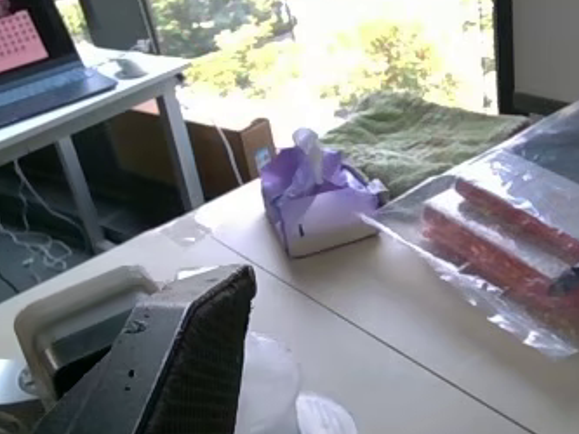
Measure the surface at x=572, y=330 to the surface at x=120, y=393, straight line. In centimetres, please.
44.9 cm

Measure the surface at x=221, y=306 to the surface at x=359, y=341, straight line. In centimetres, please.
45.2 cm

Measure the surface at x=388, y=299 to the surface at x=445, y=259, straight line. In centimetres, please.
5.8 cm

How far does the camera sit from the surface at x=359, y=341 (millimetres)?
527 mm

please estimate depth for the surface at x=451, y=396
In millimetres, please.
458 mm

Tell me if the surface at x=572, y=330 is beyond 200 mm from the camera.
Yes

